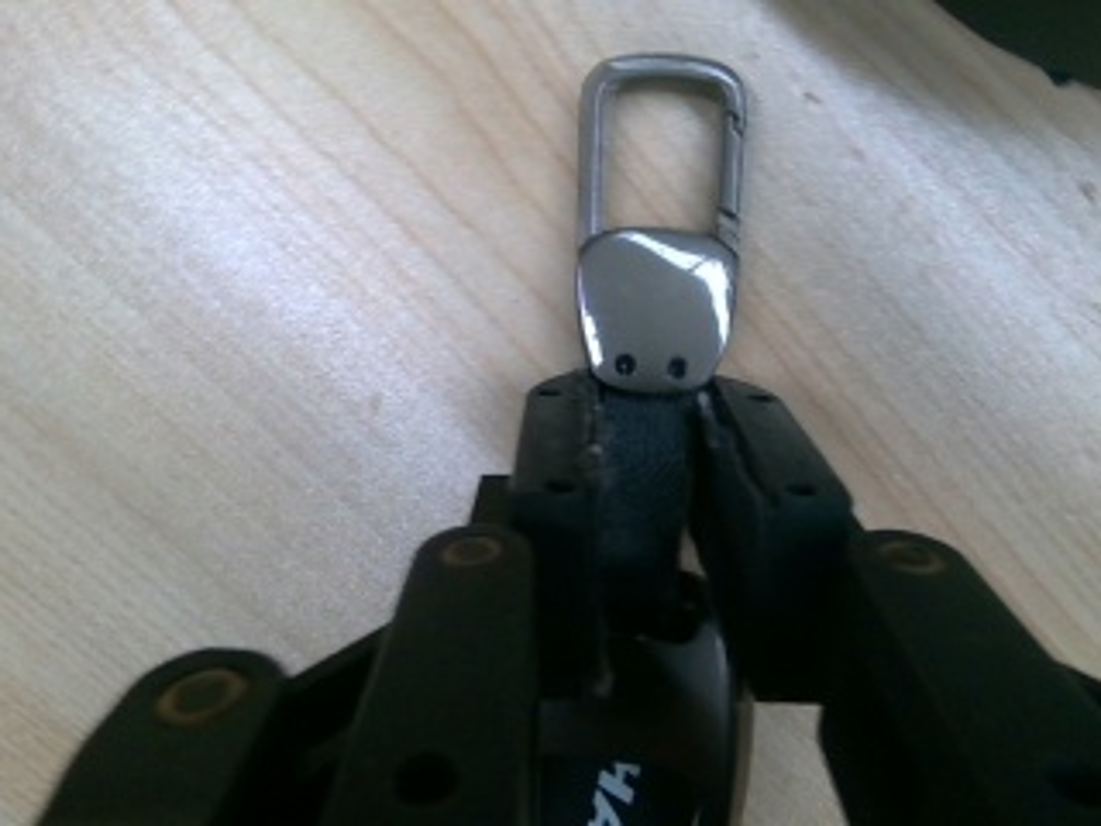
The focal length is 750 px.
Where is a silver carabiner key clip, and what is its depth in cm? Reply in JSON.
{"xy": [658, 273], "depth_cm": 8.2}
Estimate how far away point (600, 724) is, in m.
0.083
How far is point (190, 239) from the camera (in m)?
0.104
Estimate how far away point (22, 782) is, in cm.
12.0
